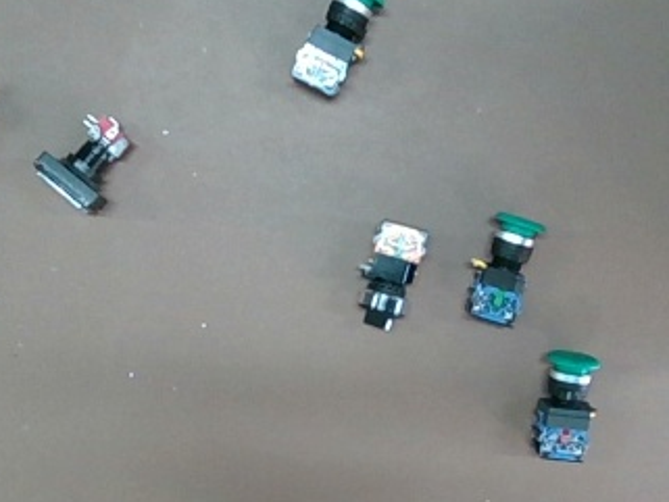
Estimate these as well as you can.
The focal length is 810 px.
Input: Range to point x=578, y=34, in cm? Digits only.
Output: 60.5
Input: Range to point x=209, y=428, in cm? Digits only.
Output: 61.2
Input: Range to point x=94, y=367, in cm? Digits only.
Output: 60.8
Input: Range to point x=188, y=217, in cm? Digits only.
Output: 60.4
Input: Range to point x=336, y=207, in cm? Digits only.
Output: 60.6
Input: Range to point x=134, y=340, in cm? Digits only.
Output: 60.7
